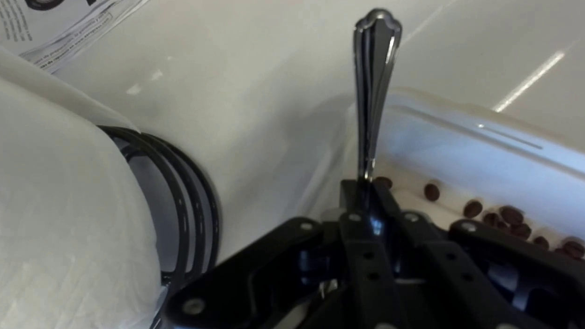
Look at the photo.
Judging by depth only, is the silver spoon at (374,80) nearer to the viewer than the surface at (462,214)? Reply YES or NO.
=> YES
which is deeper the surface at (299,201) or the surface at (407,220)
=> surface at (299,201)
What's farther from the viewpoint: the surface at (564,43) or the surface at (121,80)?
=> surface at (121,80)
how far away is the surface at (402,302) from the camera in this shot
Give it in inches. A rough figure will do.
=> 3
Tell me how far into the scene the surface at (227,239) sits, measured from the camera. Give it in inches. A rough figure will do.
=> 9
